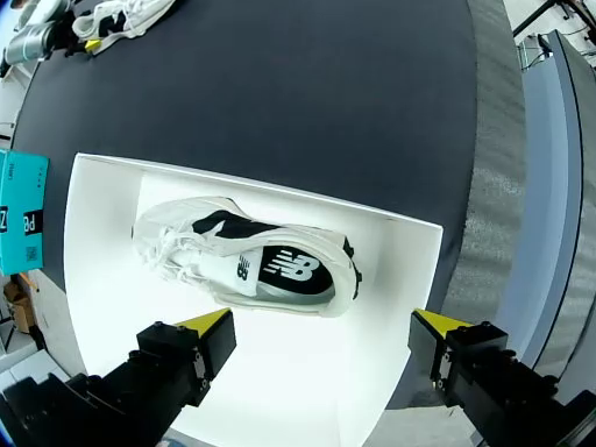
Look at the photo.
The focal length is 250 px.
[request] Can you measure the point at 513,240 to the point at 229,264? Measure in mm. Leave out the unit.
[reply] 418
[request] Of the point at 513,240 and the point at 238,289, is the latter farther from the camera?
[reply] no
[request] Check whether the distance from the camera to the point at 397,346 exceeds 300 millimeters.
[reply] no
[request] Do you think the point at 465,171 or the point at 229,264 is closer to the camera?
[reply] point at 229,264
